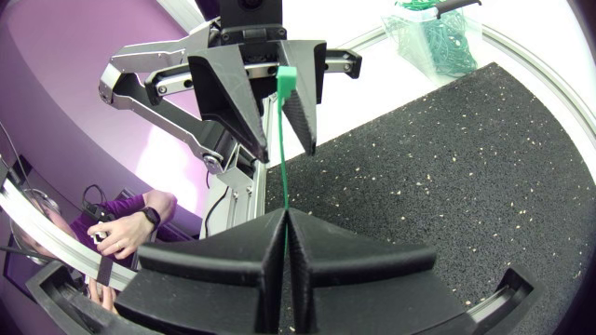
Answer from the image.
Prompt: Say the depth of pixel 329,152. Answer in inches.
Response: Pixel 329,152 sits about 15.7 in away.

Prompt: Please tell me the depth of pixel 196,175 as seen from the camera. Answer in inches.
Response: About 62.7 in from the camera.

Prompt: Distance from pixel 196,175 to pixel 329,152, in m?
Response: Estimated: 1.456 m.

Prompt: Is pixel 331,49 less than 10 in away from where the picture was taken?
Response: yes

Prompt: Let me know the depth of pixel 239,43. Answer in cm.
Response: Its depth is about 12.8 cm.

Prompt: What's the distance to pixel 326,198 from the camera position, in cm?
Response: It's roughly 33.9 cm from the lens.

